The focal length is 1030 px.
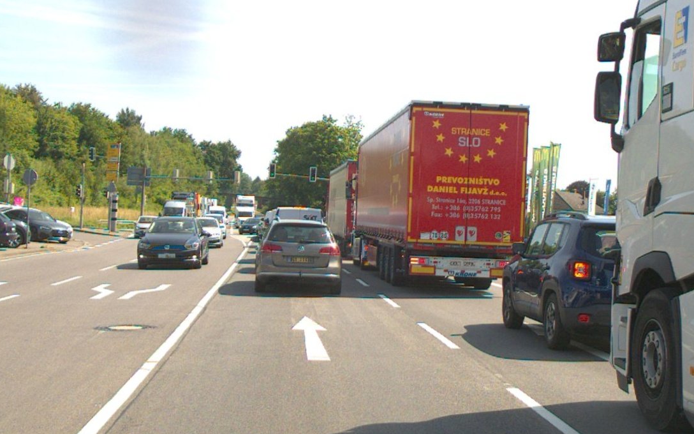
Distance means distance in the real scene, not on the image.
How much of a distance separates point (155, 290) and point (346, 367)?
11.0 meters

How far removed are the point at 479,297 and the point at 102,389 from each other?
13.1m

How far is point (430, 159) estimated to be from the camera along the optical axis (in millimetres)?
22122

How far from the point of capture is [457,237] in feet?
72.8

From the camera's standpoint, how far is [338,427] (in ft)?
24.8

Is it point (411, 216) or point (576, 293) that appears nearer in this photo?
point (576, 293)

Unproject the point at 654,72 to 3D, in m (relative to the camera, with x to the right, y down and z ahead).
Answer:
(2.55, -1.15, 8.58)

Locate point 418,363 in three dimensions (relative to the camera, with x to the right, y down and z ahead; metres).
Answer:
(0.75, 1.48, 10.90)

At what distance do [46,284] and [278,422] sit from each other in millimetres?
15850

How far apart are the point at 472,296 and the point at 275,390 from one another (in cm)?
1257

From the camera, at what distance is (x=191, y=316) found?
1537 centimetres

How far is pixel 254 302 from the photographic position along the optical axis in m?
18.0

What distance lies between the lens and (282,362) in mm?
10749

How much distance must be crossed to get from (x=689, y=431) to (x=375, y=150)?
22948 mm

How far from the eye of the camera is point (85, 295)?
19.3 meters

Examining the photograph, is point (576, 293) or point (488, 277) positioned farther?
point (488, 277)

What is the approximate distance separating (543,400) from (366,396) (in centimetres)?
150

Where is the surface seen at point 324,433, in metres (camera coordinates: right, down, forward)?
(-0.16, 1.48, 7.35)

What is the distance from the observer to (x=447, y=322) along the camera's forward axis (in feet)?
50.8

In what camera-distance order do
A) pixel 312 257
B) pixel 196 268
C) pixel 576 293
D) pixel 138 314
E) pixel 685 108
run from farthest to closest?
pixel 196 268
pixel 312 257
pixel 138 314
pixel 576 293
pixel 685 108

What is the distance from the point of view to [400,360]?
11.1 meters

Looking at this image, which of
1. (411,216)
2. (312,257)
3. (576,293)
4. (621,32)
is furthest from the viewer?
(411,216)

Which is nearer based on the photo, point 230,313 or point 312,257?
point 230,313
